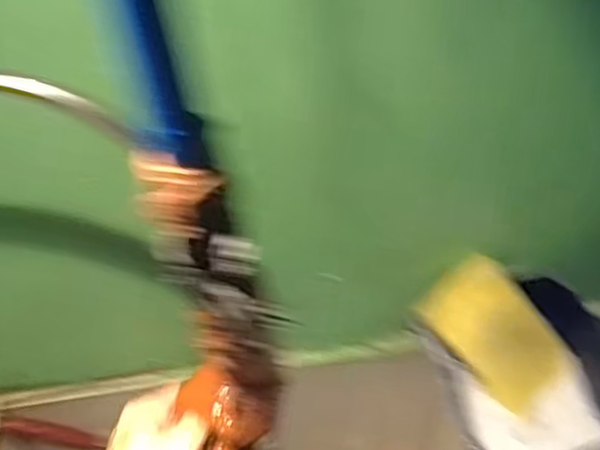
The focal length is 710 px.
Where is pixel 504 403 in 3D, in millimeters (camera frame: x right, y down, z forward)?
(198, 173, 676)

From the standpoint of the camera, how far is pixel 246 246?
26.6cm

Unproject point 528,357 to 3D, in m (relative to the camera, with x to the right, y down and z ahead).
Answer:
(0.224, 0.130, 0.687)

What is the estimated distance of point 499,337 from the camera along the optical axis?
684mm

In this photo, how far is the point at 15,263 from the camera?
2.544 feet

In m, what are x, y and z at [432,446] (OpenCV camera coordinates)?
(0.194, 0.325, 1.022)

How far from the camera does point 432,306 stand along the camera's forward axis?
0.685 metres

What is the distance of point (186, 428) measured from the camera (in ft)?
1.459

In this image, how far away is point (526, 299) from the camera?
2.285 feet

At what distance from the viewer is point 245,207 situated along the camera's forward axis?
674 mm

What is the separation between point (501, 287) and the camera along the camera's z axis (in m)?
0.687

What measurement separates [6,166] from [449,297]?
0.428 meters

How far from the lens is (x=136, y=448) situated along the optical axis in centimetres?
43.5
